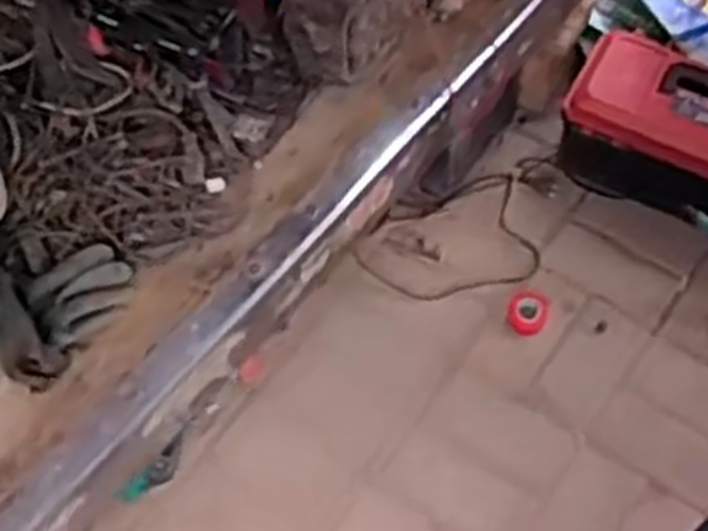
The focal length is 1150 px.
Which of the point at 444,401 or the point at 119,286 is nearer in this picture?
the point at 119,286

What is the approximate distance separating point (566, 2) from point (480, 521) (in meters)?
0.760

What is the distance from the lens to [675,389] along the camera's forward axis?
5.021 feet

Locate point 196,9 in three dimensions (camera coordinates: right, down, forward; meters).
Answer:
(-0.203, -0.332, 1.518)

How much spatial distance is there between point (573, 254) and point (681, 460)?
36.6 cm

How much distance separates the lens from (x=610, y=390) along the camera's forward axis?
5.046 ft

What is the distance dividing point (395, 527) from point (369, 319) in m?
0.345

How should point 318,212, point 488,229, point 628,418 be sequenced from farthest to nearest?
point 488,229 > point 628,418 > point 318,212

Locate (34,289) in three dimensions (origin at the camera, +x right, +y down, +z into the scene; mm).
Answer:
(-338, 26, 1257)

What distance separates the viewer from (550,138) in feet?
6.026

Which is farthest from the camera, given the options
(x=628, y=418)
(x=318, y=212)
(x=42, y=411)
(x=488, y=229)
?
(x=488, y=229)

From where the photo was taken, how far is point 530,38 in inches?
63.94

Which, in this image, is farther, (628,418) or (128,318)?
(628,418)

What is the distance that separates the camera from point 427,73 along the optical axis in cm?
149.6

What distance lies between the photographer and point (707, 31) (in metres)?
1.754

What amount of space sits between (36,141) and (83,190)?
9.2cm

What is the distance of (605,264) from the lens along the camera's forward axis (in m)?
1.679

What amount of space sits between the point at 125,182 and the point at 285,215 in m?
0.190

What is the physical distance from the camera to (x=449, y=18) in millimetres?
1541

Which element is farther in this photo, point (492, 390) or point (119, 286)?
point (492, 390)

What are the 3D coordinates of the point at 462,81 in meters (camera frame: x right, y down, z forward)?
(0.141, -0.239, 1.494)

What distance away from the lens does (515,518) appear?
1.441 metres

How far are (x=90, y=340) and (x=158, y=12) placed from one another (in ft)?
1.608
